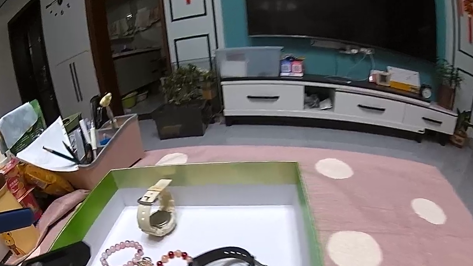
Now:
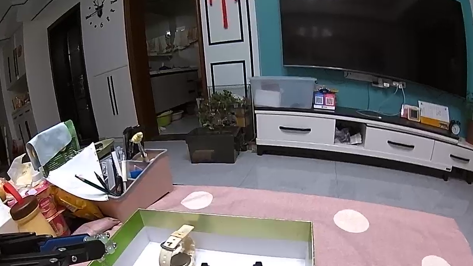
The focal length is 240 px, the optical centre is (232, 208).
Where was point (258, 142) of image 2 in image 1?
[226, 113]
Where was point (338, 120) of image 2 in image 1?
[306, 87]
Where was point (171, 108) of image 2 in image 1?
[135, 89]
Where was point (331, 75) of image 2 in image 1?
[297, 44]
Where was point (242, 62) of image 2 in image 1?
[206, 36]
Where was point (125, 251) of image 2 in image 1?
[99, 217]
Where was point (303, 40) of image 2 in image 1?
[267, 13]
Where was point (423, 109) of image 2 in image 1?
[392, 74]
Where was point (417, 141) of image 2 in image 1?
[387, 104]
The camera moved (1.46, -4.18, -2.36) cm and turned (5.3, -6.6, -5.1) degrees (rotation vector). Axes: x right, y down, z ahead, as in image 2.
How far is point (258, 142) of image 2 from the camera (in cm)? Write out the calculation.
Match in image 1: (226, 113)
Lens distortion: too large to triangulate
Depth by eye ≈ 183.5 cm
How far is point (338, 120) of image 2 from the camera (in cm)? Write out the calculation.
Match in image 1: (306, 87)
Lens distortion: too large to triangulate
Depth by eye ≈ 159.2 cm
